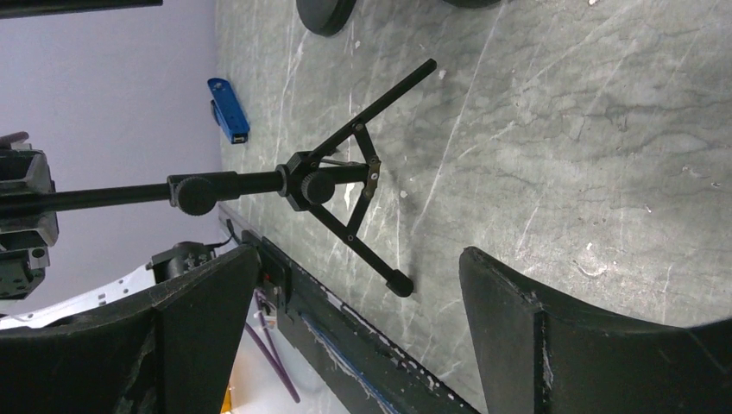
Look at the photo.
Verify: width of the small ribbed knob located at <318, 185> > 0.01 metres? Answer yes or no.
Yes
